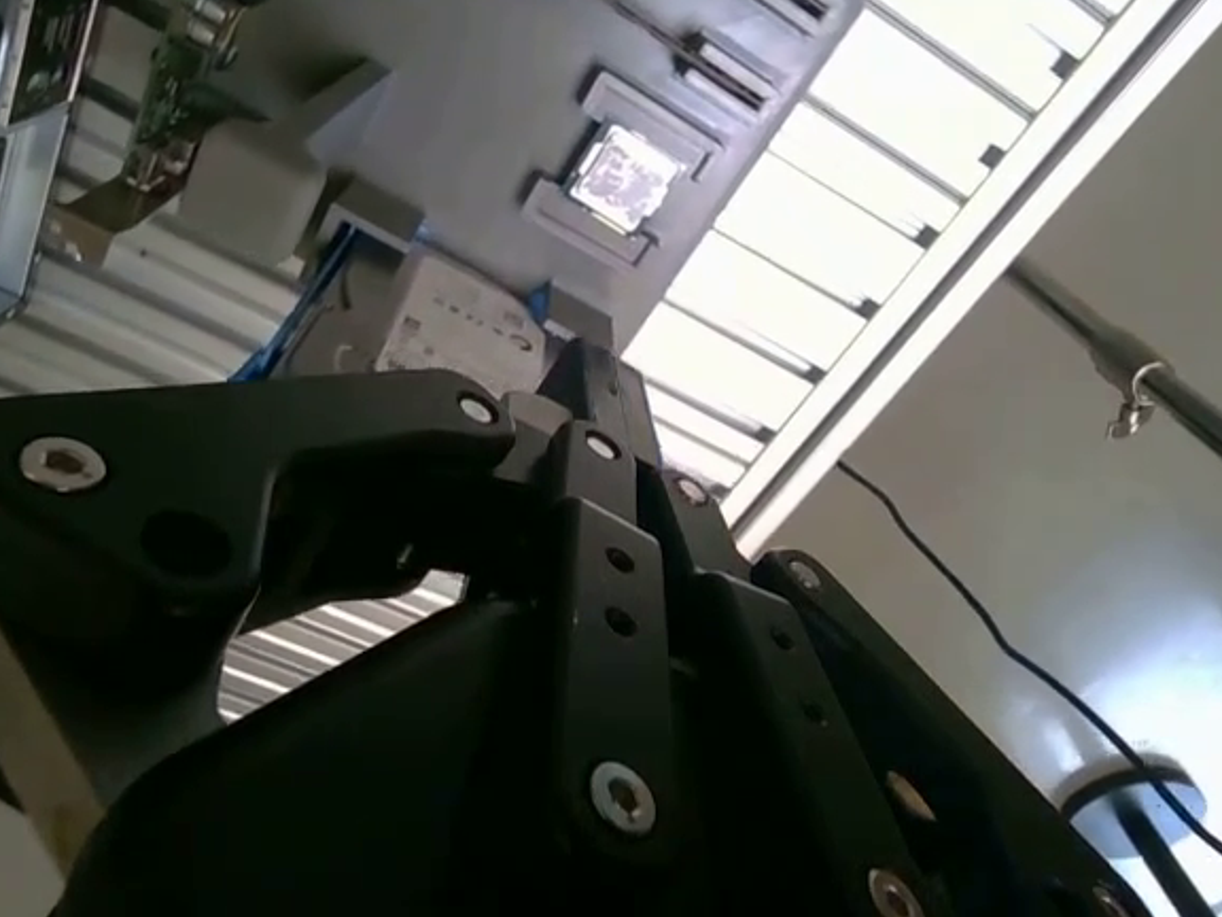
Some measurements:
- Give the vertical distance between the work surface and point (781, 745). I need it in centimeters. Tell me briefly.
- Measured up from the work surface, point (781, 745) is at 29.8 cm.
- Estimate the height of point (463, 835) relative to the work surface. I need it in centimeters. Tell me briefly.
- Point (463, 835) is 30.8 cm above the work surface.
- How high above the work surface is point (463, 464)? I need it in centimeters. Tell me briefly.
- Point (463, 464) is 25.9 cm above the work surface.
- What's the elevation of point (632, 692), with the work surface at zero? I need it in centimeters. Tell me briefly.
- Point (632, 692) is 29.6 cm above the work surface.
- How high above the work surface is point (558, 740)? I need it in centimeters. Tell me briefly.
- Relative to the work surface, the height of point (558, 740) is 30.4 cm.
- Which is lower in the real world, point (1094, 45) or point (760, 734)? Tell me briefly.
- Of point (1094, 45) and point (760, 734), point (1094, 45) is lower.
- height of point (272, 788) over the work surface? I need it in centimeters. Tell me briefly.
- Relative to the work surface, the height of point (272, 788) is 30.8 cm.
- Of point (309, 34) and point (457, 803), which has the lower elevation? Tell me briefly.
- The one that's lower is point (309, 34).
